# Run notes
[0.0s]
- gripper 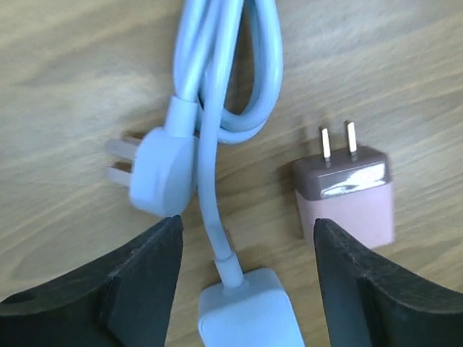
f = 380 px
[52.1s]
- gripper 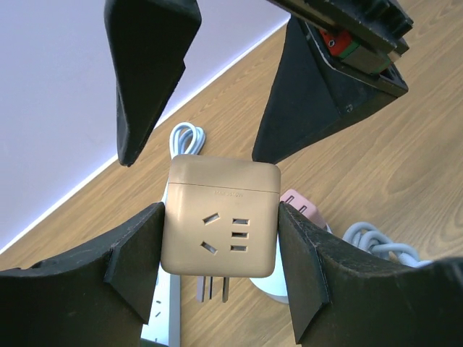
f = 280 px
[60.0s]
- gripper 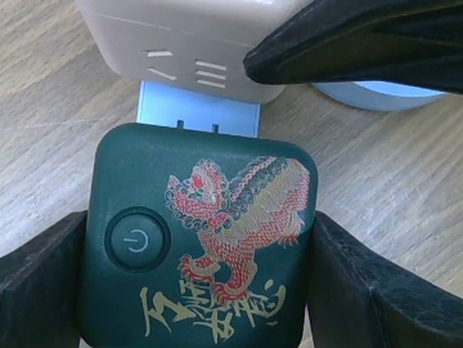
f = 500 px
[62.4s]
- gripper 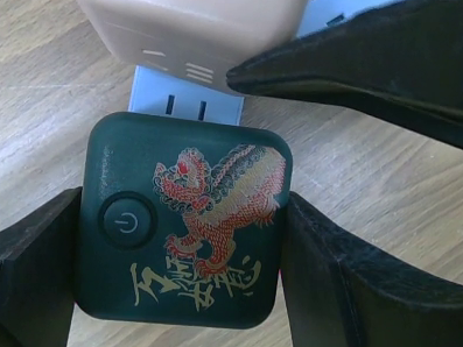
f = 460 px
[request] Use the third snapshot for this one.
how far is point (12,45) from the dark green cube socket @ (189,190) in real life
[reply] 124 mm or so.
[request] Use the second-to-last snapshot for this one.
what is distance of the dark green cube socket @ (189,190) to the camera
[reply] Close to 121 mm.
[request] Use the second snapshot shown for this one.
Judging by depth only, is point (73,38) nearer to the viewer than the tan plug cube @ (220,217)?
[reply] No
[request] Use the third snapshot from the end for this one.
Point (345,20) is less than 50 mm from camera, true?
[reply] No
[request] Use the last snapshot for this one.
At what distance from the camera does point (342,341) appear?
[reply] The camera is 84 mm from point (342,341).
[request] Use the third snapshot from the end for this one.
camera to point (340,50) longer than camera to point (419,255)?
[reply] No
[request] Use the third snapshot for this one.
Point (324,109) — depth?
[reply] The depth is 216 mm.
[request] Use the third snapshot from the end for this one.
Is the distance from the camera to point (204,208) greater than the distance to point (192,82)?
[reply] No
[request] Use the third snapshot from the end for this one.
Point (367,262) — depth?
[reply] Close to 71 mm.
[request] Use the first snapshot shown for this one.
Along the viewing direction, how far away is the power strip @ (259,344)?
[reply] The power strip @ (259,344) sits about 177 mm away.
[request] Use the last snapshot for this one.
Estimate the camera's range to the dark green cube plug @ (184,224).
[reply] Approximately 121 mm.
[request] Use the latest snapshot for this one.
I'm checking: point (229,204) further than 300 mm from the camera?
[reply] No
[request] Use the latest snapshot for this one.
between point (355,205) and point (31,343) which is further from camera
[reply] The more distant is point (355,205).
